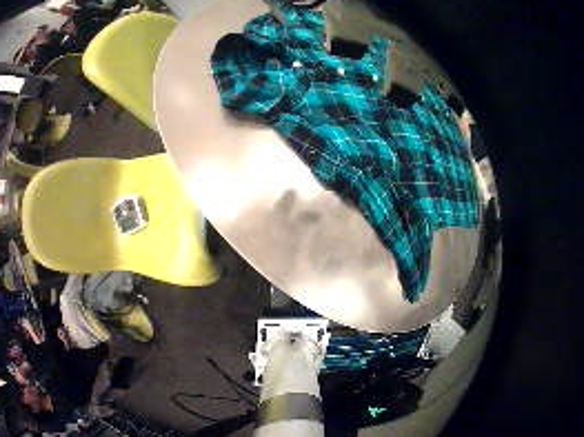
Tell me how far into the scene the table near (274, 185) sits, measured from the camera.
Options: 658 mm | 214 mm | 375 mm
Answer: 214 mm
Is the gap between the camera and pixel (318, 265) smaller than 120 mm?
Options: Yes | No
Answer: No
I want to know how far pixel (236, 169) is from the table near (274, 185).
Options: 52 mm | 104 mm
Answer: 52 mm
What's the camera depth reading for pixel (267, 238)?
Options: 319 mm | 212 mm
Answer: 212 mm
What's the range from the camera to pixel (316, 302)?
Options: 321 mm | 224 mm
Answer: 224 mm
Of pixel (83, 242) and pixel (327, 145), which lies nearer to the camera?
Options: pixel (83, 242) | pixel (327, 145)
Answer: pixel (327, 145)
